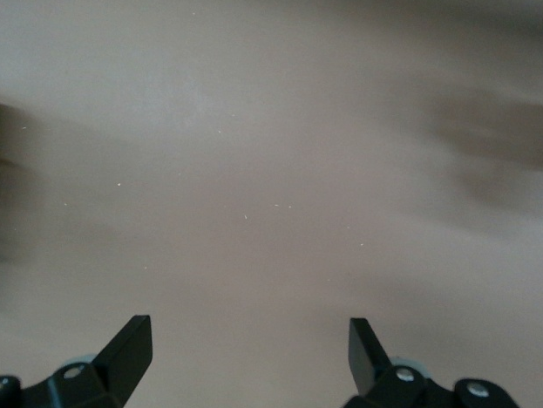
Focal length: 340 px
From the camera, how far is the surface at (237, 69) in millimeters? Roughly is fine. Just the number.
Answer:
537
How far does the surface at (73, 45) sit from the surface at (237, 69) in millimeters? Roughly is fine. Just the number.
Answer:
277
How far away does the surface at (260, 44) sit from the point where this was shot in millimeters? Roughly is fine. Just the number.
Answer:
531
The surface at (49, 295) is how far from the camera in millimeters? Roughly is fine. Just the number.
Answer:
596
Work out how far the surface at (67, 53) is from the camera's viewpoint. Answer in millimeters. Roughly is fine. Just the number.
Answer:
557
